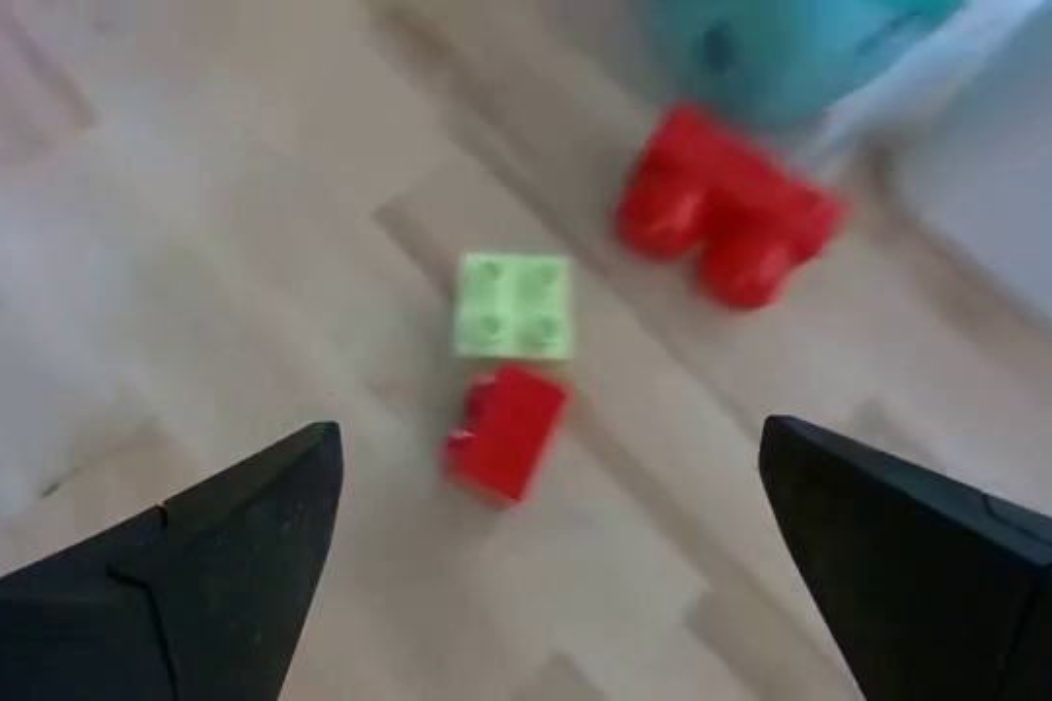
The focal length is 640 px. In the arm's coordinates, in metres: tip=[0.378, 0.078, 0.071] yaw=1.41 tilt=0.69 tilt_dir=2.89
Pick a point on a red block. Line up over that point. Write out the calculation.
Red block: at (495, 448)
Going straight down, the gripper lands at: (536, 487)
Gap right in the picture: about -0.010 m
Gap up in the picture: about 0.008 m
Picture right, in the arm's axes = (cos(yaw), sin(yaw)) = (cos(1.41), sin(1.41)) = (0.160, 0.987)
Picture up, in the arm's axes = (-sin(yaw), cos(yaw)) = (-0.987, 0.160)
Move = gap right * picture right + gap up * picture up = -0.010 * (0.160, 0.987) + 0.008 * (-0.987, 0.160) = (-0.009, -0.009) m
Target = tip + move = (0.378, 0.078) + (-0.009, -0.009) = (0.369, 0.069) m
Distance to move = sqrt((-0.009)^2 + (-0.009)^2) = 0.013 m
Already lined up (within 0.02 m)? 0.013 < 0.02, so yes
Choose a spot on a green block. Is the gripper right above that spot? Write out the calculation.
Green block: at (513, 314)
Going straight down, the gripper lands at: (536, 487)
Gap right in the picture: about -0.005 m
Gap up in the picture: about 0.049 m
Picture right, in the arm's axes = (cos(yaw), sin(yaw)) = (cos(1.41), sin(1.41)) = (0.160, 0.987)
Picture up, in the arm's axes = (-sin(yaw), cos(yaw)) = (-0.987, 0.160)
Move = gap right * picture right + gap up * picture up = -0.005 * (0.160, 0.987) + 0.049 * (-0.987, 0.160) = (-0.049, 0.003) m
Target = tip + move = (0.378, 0.078) + (-0.049, 0.003) = (0.329, 0.081) m
Distance to move = sqrt((-0.049)^2 + 0.003^2) = 0.049 m
Lined up (within 0.02 m)? 0.049 >= 0.02, so no
